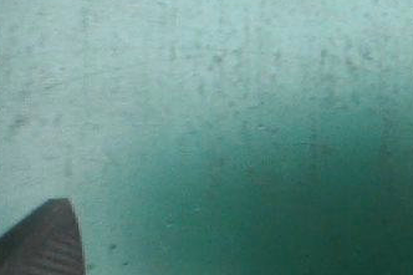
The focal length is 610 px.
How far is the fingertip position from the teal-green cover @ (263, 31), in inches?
Distance is 10 inches.
